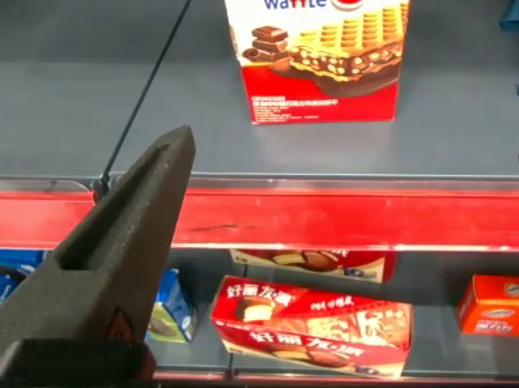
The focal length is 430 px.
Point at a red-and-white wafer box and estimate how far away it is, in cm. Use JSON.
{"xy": [319, 18], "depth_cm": 22.4}
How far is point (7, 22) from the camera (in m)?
0.37
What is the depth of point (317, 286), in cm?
62.2
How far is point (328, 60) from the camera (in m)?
0.24
